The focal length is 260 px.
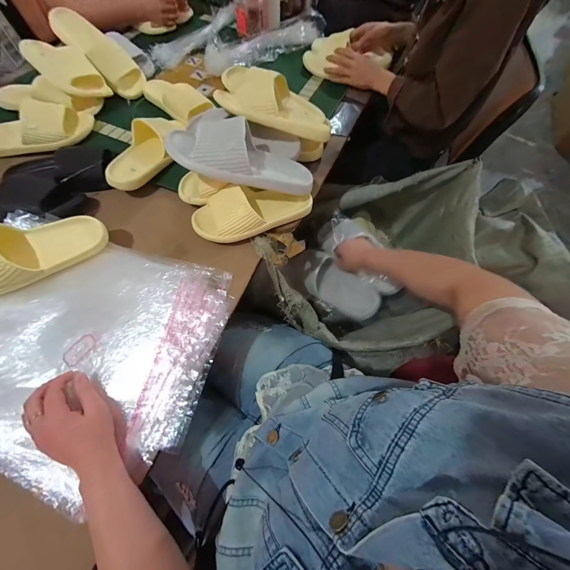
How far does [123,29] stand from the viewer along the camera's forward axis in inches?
33.93

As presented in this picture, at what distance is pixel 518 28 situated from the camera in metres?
0.538

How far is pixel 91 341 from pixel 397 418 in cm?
44.8

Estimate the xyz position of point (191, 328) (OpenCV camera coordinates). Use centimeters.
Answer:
(-15.6, 7.3, 43.1)

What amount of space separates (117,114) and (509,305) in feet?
3.109

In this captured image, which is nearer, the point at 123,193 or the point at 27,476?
the point at 27,476

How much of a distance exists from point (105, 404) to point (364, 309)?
1.716 feet

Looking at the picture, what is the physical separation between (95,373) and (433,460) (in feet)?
1.464

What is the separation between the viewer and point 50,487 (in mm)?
350

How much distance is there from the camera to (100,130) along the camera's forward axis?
663 mm

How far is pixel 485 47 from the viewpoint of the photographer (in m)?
0.555

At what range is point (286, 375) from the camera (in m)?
0.513

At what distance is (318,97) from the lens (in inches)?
32.78

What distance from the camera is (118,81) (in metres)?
0.691

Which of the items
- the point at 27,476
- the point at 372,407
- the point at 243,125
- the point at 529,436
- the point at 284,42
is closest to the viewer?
the point at 529,436

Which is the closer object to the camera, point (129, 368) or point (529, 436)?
point (529, 436)

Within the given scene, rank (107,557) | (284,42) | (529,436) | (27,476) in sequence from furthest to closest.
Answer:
(284,42), (27,476), (107,557), (529,436)

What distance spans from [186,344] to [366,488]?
0.319 m

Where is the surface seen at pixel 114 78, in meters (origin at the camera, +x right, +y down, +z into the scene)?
(-0.453, -0.548, 0.686)

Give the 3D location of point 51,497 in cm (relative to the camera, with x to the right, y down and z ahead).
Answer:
(-31.1, 28.4, 34.5)

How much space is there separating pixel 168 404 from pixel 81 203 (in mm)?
460

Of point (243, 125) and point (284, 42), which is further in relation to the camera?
point (284, 42)

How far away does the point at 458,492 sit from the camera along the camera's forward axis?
0.180 meters
